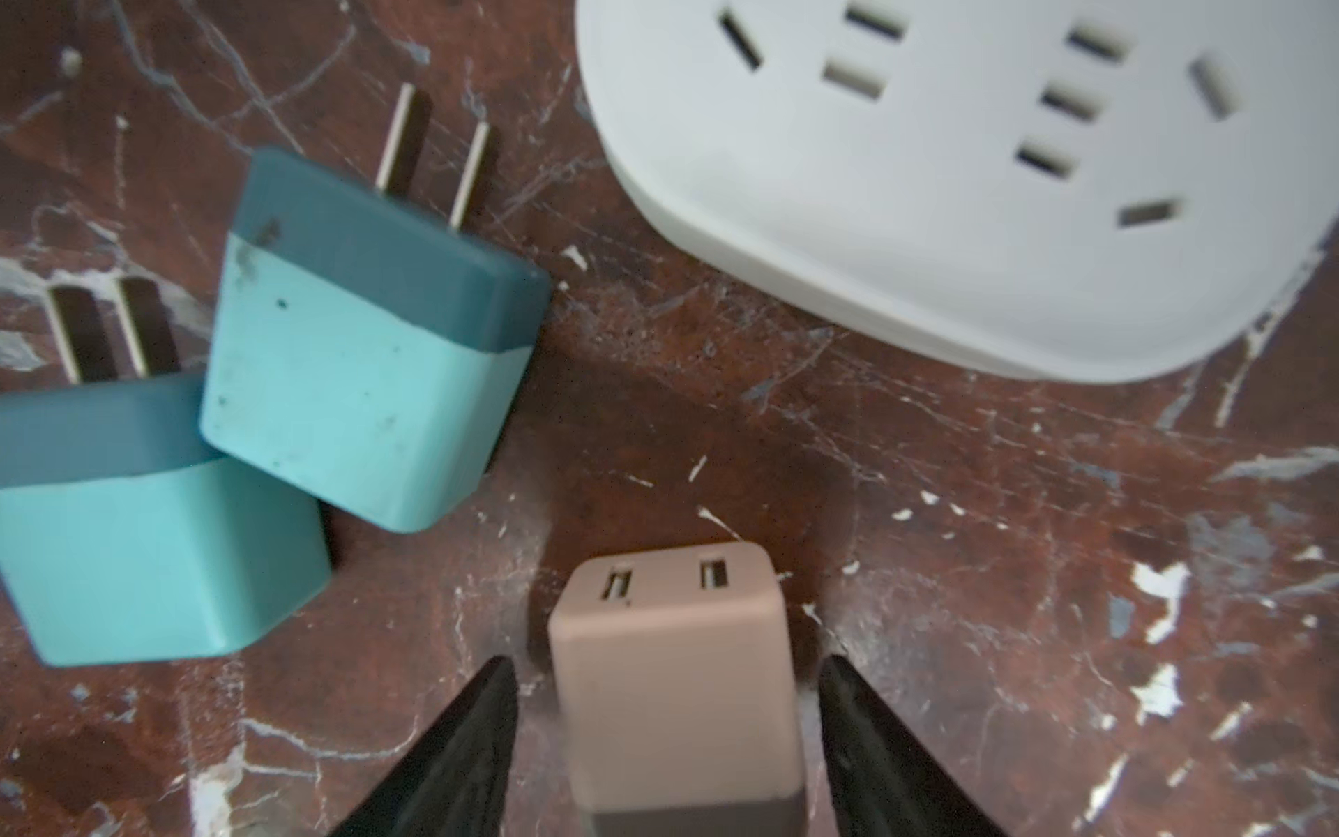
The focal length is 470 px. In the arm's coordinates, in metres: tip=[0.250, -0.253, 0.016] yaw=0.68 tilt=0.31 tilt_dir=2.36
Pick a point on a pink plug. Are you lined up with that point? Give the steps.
Pink plug: pixel (674, 681)
Where the gripper would land: (663, 688)
Gap right in the image ≈ 0.002 m
Gap up in the image ≈ 0.012 m
Image right, in the arm's axes = (cos(yaw), sin(yaw)) = (cos(0.68), sin(0.68)) = (0.778, 0.629)
Image up, in the arm's axes = (-sin(yaw), cos(yaw)) = (-0.629, 0.778)
Move = gap right * image right + gap up * image up = 0.002 * (0.778, 0.629) + 0.012 * (-0.629, 0.778) = (-0.006, 0.011) m
Target = tip + move = (0.250, -0.253) + (-0.006, 0.011) = (0.244, -0.242) m
Distance to move = sqrt((-0.006)^2 + 0.011^2) = 0.013 m
Lined up (within 0.02 m)? 0.013 < 0.02, so yes
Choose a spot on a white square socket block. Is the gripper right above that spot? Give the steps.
White square socket block: pixel (942, 217)
Where the gripper would land: (663, 688)
Gap right in the image ≈ 0.036 m
Gap up in the image ≈ 0.079 m
Image right, in the arm's axes = (cos(yaw), sin(yaw)) = (cos(0.68), sin(0.68)) = (0.778, 0.629)
Image up, in the arm's axes = (-sin(yaw), cos(yaw)) = (-0.629, 0.778)
Move = gap right * image right + gap up * image up = 0.036 * (0.778, 0.629) + 0.079 * (-0.629, 0.778) = (-0.022, 0.084) m
Target = tip + move = (0.250, -0.253) + (-0.022, 0.084) = (0.228, -0.169) m
Distance to move = sqrt((-0.022)^2 + 0.084^2) = 0.087 m
Lined up (within 0.02 m)? 0.087 >= 0.02, so no
